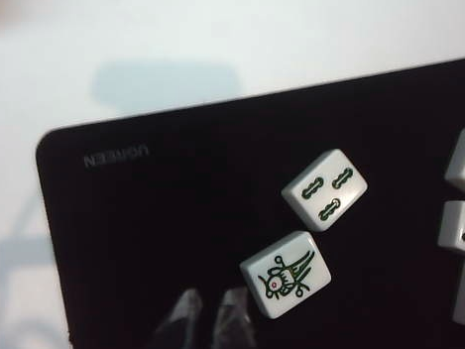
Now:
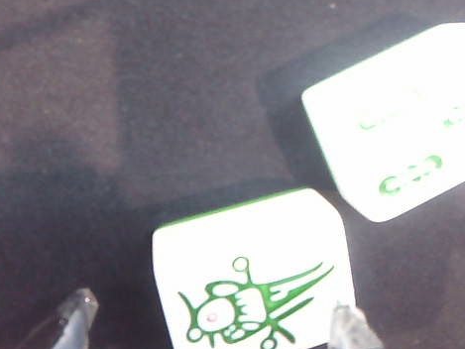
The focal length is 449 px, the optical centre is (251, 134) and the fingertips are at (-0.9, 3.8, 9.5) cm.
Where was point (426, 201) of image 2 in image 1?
[337, 219]
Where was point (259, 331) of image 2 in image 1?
[293, 287]
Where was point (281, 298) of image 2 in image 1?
[298, 271]
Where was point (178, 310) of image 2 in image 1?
[260, 284]
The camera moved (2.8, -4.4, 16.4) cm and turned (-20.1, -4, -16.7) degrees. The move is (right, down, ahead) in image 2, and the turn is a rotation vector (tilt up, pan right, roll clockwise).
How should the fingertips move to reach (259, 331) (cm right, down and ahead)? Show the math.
In image 1: (293, 287)
Lens distortion: small
Corrected for the turn = (293, 287) rotated by (20.1, 4, 16.7) degrees = (300, 136)
Parallax in y = 136 - 331 = -195 px
Pixels from centre = 136 - 134 = 2 px
Depth = (focal length · move down - pixels from centre · move ahead) / parallax = (449 · (-4.4) - 2 · 16.4) / (-195) = (-1975.6 - 32.8) / (-195) = -2008.4 / (-195) = 10.3 cm
Right of the camera = (x - centre x) · depth / focal length = (259 - 251) · 10.3 / 449 = 0.2 cm
Down from the camera = (y - centre y) · depth / focal length = (331 - 134) · 10.3 / 449 = 4.5 cm
From the fingertips = (right, down, depth) - fingertips = (0.2, 4.5, 10.3) - (-0.9, 3.8, 9.5) = (1.1, 0.7, 0.8) cm
Between the fingers? yes
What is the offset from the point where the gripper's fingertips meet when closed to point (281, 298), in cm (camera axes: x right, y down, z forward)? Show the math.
In image 1: (298, 271)
Lens distortion: small
Corrected for the turn = (298, 271) rotated by (20.1, 4, 16.7) degrees = (309, 124)
Parallax in y = 124 - 298 = -174 px
Pixels from centre = 124 - 134 = -10 px
Depth = (focal length · move down - pixels from centre · move ahead) / parallax = (449 · (-4.4) - (-10) · 16.4) / (-174) = (-1975.6 - (-164)) / (-174) = -1811.6 / (-174) = 10.4 cm
Right of the camera = (x - centre x) · depth / focal length = (281 - 251) · 10.4 / 449 = 0.7 cm
Down from the camera = (y - centre y) · depth / focal length = (298 - 134) · 10.4 / 449 = 3.8 cm
From the fingertips = (right, down, depth) - fingertips = (0.7, 3.8, 10.4) - (-0.9, 3.8, 9.5) = (1.6, 0.0, 0.9) cm
Between the fingers? maybe
